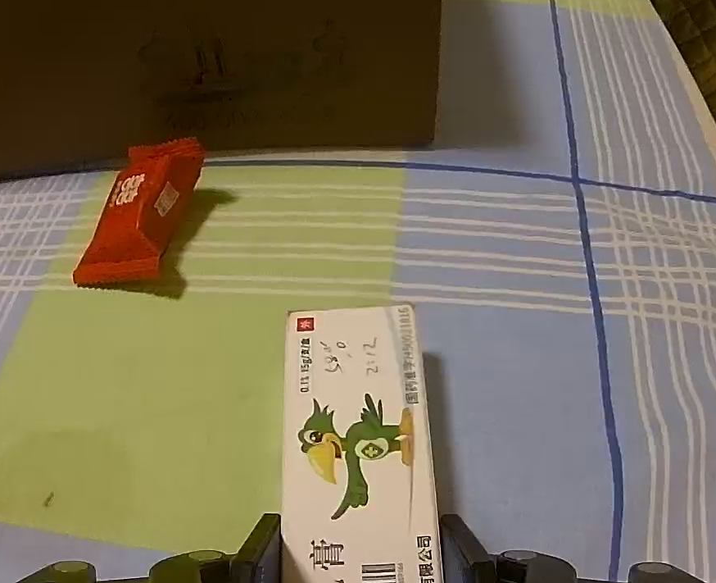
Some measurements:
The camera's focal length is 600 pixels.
- depth reading for the surface at (103, 60): 0.23 m.
- the surface at (198, 234) depth from viewpoint: 0.25 m.
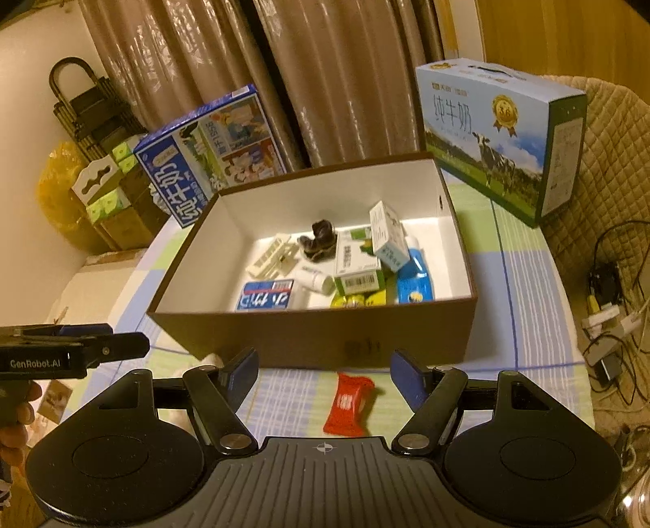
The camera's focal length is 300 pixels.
- depth reading for the surface at (114, 366): 0.43 m.
- the surface at (508, 55) depth from viewpoint: 0.36 m.
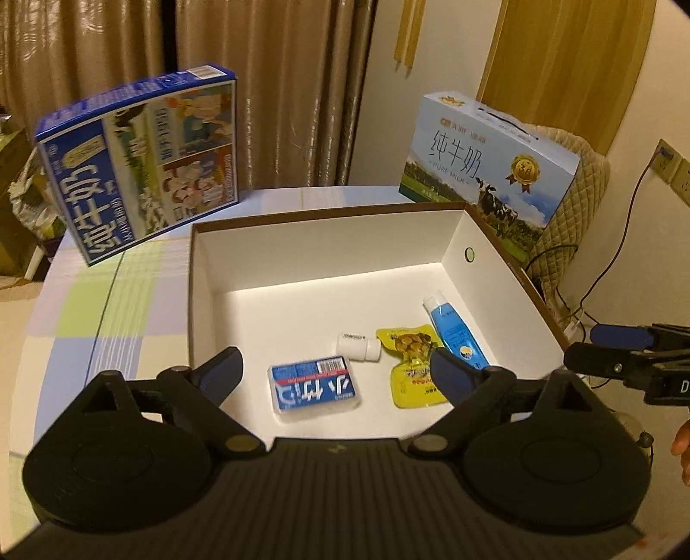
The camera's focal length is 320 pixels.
- depth reading for the surface at (588, 405): 0.06 m.
- the surface at (145, 408) depth from viewpoint: 0.08 m.
